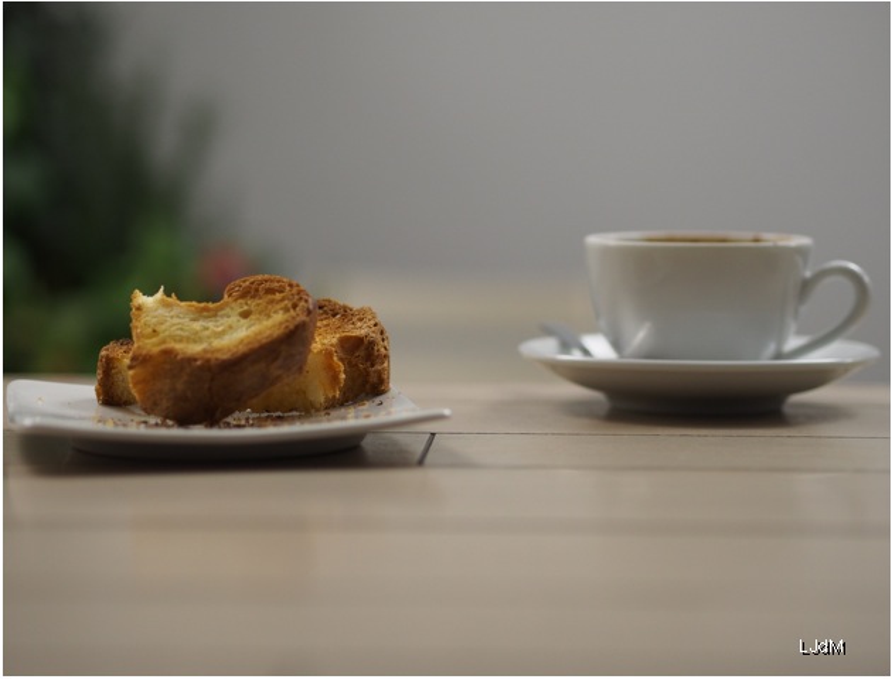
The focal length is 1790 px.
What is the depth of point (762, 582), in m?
0.525
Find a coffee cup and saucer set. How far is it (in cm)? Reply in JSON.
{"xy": [707, 323], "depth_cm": 75.4}
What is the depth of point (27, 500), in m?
0.586
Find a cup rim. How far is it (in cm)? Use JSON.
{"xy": [695, 235], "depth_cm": 80.6}
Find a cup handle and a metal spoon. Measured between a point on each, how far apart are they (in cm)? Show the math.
Cup handle: at (848, 318), depth ≈ 78.6 cm
Metal spoon: at (565, 338), depth ≈ 82.2 cm
Gap across the image ≈ 12.2 cm
Depth gap = 82.2 - 78.6 = 3.6 cm
Distance = √(gap across the image² + depth gap²) = √(12.2² + 3.6²) = 12.7 cm
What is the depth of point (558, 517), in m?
0.571
